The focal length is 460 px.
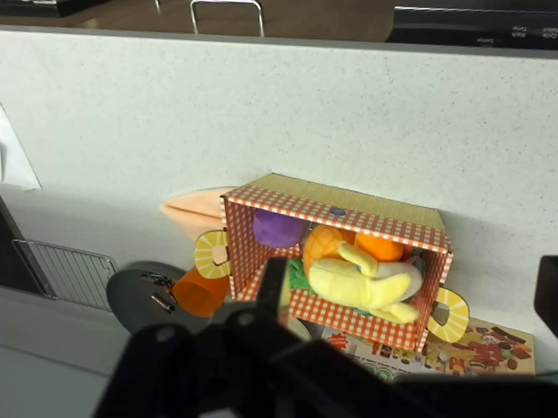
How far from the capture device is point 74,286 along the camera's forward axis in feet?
3.281

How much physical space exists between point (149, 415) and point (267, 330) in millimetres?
34

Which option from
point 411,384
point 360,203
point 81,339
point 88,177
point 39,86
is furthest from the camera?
point 81,339

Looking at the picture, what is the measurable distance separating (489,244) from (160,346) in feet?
1.780

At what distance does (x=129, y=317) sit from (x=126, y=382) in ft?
2.915

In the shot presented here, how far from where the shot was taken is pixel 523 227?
1.740 feet

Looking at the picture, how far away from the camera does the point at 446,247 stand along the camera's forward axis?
0.473m

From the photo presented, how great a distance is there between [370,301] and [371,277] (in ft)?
0.083

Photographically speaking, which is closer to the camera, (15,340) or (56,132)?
(56,132)

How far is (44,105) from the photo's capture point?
0.714 m

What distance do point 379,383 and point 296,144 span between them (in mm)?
514

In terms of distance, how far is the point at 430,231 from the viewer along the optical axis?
505 millimetres

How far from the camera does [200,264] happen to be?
0.608m

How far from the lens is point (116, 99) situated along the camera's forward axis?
653 millimetres

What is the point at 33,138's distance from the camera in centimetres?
76.8

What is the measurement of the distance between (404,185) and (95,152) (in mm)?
468

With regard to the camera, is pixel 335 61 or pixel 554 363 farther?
pixel 554 363

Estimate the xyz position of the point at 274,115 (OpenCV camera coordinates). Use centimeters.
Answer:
(-0.5, -11.5, 57.4)

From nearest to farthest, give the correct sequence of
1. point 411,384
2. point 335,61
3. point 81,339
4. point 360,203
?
point 411,384 < point 335,61 < point 360,203 < point 81,339

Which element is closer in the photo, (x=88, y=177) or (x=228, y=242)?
(x=228, y=242)

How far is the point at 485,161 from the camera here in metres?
0.502

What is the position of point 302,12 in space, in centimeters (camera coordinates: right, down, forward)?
(3.5, -28.9, 68.2)

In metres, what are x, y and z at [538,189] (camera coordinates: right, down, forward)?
(0.292, -0.022, 0.497)
